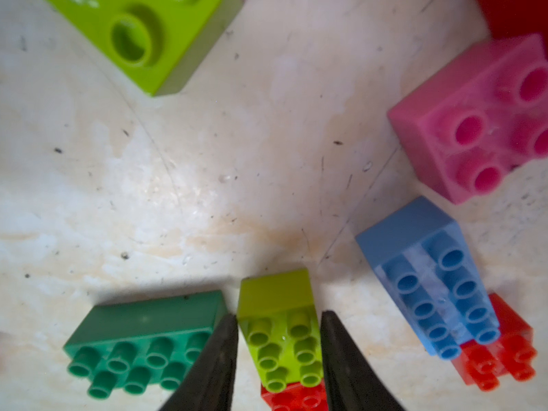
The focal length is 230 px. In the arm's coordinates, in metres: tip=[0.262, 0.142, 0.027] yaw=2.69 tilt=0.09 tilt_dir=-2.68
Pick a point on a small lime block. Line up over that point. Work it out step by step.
Small lime block: pixel (276, 295)
Spot straight below the gripper: (277, 334)
Offset right in the image ~ 0.000 m
Offset up in the image ~ 0.014 m
Image right, in the arm's axes = (cos(yaw), sin(yaw)) = (cos(2.69), sin(2.69)) = (-0.900, 0.436)
Image up, in the arm's axes = (-sin(yaw), cos(yaw)) = (-0.436, -0.900)
Move = offset right * image right + offset up * image up = 0.000 * (-0.900, 0.436) + 0.014 * (-0.436, -0.900) = (-0.006, -0.013) m
New position = tip + move = (0.262, 0.142) + (-0.006, -0.013) = (0.256, 0.129) m
Distance to move = sqrt((-0.006)**2 + (-0.013)**2) = 0.014 m
Lined up to begin with (within 0.02 m)? 0.014 < 0.02, so yes
